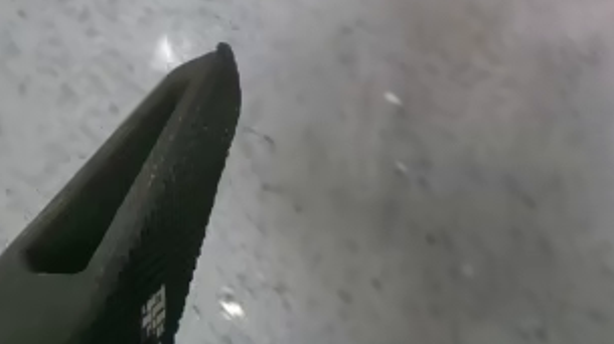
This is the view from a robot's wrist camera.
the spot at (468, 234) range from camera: 0.237 metres
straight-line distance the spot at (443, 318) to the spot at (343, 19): 0.119 metres
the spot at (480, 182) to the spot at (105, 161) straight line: 0.173 metres
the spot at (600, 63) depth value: 0.251 metres
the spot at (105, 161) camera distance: 0.095 metres
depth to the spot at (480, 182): 0.241 metres
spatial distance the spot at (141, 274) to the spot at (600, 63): 0.223 metres
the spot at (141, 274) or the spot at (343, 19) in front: The spot at (141, 274)
